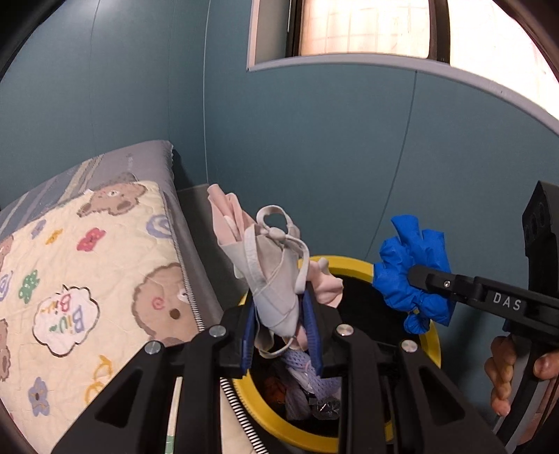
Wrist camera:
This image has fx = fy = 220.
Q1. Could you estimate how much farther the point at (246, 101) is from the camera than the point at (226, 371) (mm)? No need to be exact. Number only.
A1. 675

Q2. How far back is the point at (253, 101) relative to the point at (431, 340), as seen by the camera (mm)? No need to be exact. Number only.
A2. 475

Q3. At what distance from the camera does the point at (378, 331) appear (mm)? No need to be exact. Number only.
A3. 307

